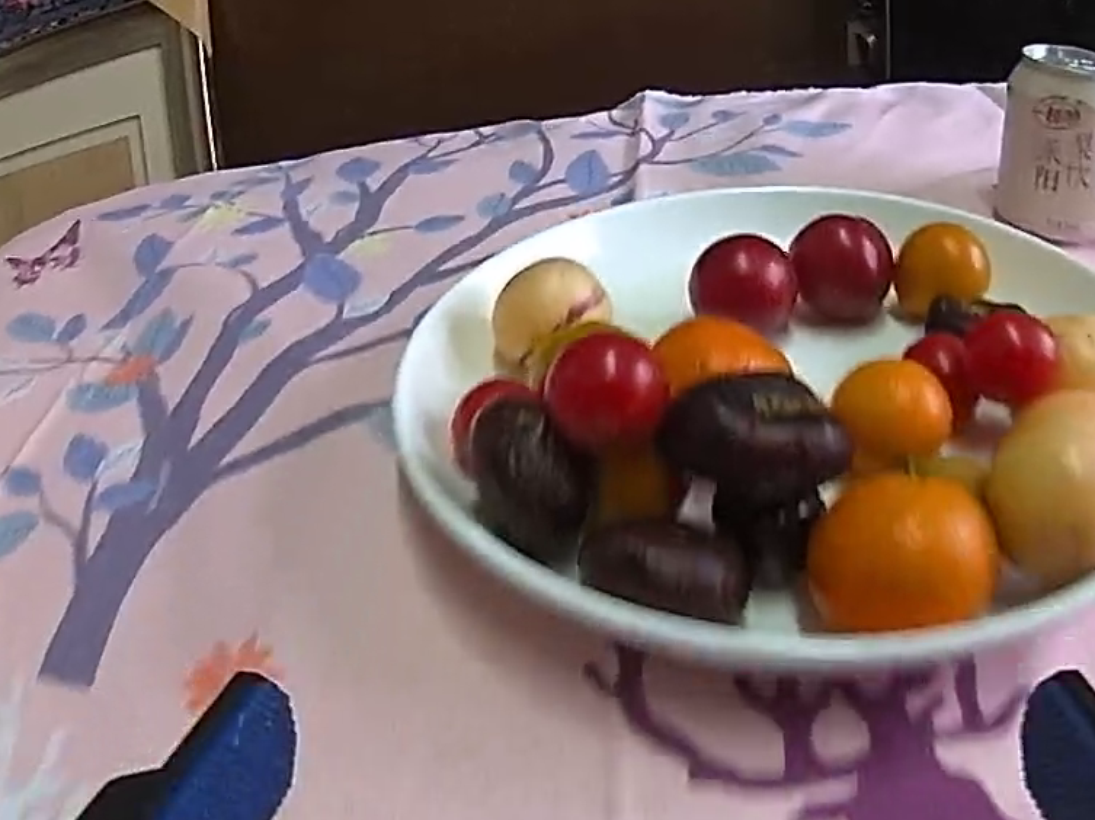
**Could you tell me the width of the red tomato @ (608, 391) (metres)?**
Roughly 0.029 m.

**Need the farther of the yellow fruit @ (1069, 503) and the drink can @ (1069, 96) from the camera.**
The more distant is the drink can.

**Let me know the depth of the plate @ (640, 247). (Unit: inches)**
14.4 in or so.

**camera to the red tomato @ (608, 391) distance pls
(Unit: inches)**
8.3 in, roughly.

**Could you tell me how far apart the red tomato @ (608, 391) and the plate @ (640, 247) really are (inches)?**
The distance is about 6.6 in.

